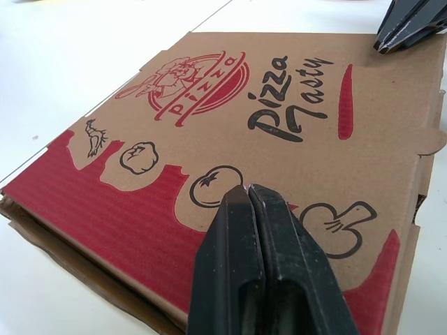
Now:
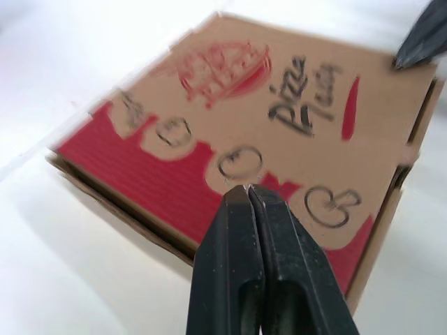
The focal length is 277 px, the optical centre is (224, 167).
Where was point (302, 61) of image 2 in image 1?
[283, 60]
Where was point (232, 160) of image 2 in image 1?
[207, 183]
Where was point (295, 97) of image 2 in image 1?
[277, 100]
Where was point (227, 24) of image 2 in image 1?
[199, 37]
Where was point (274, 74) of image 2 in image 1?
[252, 79]
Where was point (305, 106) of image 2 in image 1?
[291, 108]
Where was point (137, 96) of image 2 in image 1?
[101, 122]
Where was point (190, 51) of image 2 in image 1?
[160, 69]
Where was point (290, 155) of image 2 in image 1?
[276, 167]
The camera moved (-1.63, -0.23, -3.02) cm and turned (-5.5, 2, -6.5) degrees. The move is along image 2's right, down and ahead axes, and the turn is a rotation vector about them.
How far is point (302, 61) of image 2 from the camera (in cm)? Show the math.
In image 1: (283, 60)
Lens distortion: small
With the camera's turn undone = (283, 60) rotated by (5.5, -2, 6.5) degrees = (289, 36)
Parallax in y = 36 - 61 = -25 px
Pixels from centre = 36 - 167 = -131 px
Depth = (focal length · move down - pixels from centre · move ahead) / parallax = (277 · (-0.23) - (-131) · (-3.02)) / (-25) = (-63.71 - 395.62) / (-25) = -459.33 / (-25) = 18.4 cm
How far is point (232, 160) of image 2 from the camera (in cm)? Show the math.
In image 1: (207, 183)
Lens distortion: small
With the camera's turn undone = (207, 183) rotated by (5.5, -2, 6.5) degrees = (197, 154)
Parallax in x = 197 - 232 = -35 px
Pixels from centre = 197 - 224 = -27 px
Depth = (focal length · move right - pixels from centre · move ahead) / parallax = (277 · (-1.63) - (-27) · (-3.02)) / (-35) = (-451.51 - 81.54) / (-35) = -533.05 / (-35) = 15.2 cm
